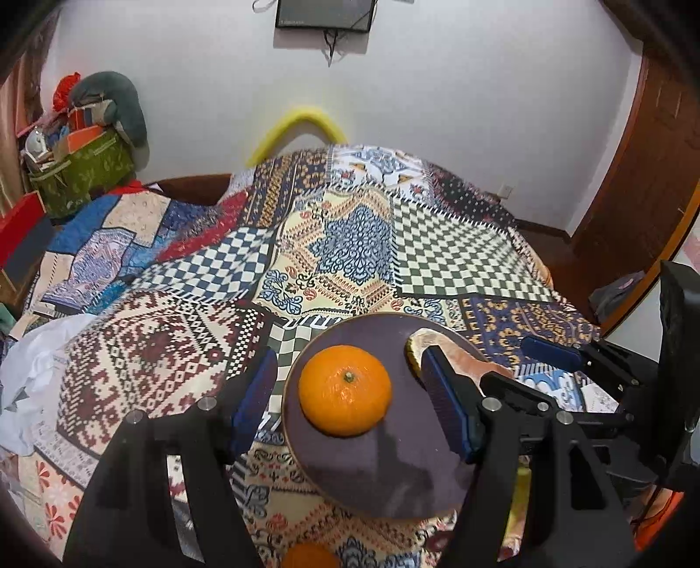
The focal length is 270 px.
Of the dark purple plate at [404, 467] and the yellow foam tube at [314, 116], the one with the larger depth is the yellow foam tube.
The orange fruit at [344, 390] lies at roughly one hundred sixty-six millimetres from the camera.
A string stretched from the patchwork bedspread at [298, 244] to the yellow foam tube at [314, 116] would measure one thousand twenty-seven millimetres.
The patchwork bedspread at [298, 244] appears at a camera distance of three hundred fifty-four millimetres.
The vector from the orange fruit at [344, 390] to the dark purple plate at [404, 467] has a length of eighty-six millimetres.
